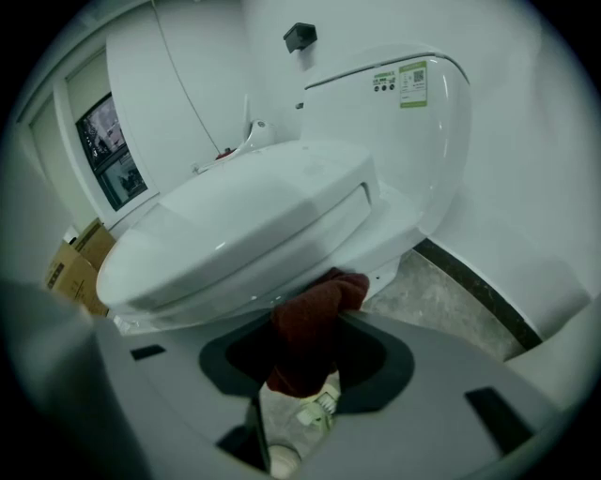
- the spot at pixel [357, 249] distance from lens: 133 mm.
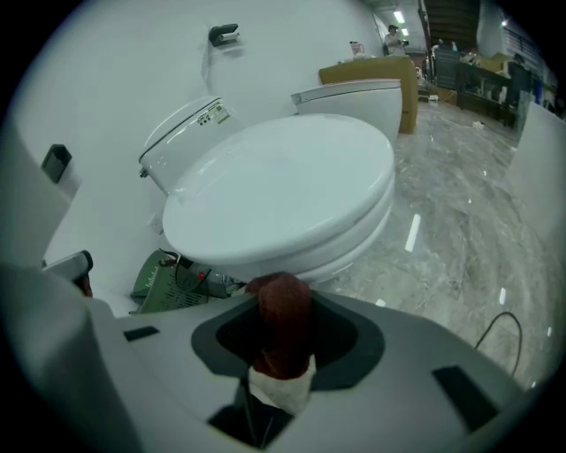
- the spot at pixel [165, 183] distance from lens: 334 mm.
